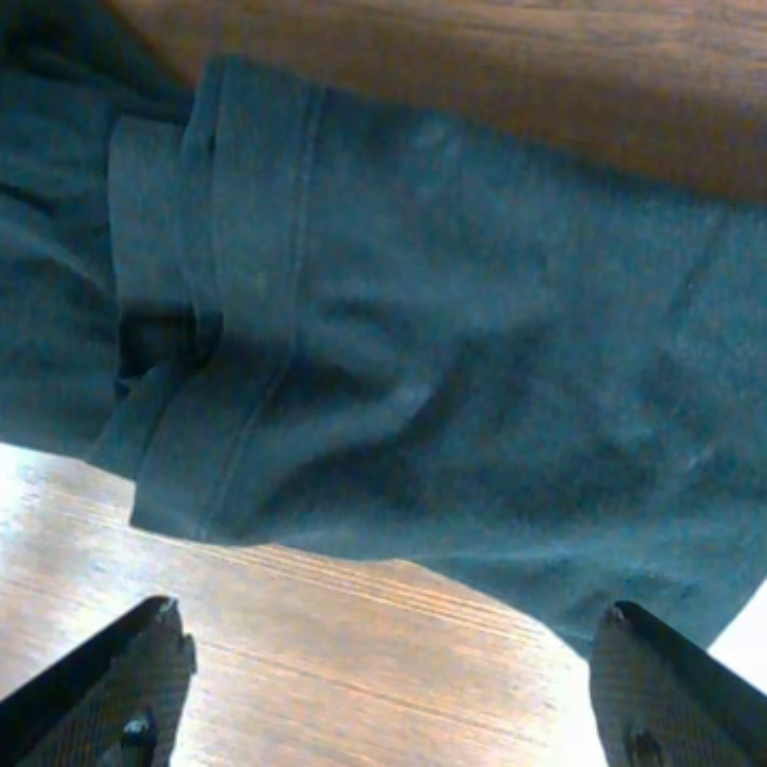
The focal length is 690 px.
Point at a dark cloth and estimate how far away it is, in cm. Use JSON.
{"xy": [482, 361], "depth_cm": 19.4}
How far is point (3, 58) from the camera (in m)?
0.21
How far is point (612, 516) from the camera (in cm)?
19.3
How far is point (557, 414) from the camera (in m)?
0.19
